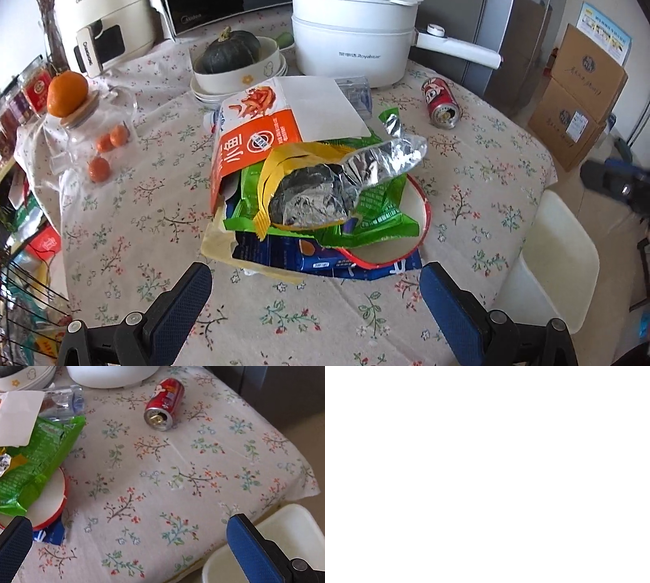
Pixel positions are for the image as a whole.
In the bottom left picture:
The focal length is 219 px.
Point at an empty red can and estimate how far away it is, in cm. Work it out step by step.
Position in the image: (163, 404)
Endpoints: (150, 399), (177, 408)
Size in pixels = √((177 − 150)² + (408 − 399)²) = 28 px
Physical size ≈ 4.6 cm
Distance = focal length × physical size / size in pixels = 219 × 4.6 / 28 = 36.0 cm
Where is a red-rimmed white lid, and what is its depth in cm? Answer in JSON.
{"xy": [51, 501], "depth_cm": 25.3}
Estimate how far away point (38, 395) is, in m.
0.32
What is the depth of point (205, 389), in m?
0.42
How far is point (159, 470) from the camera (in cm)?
31.5
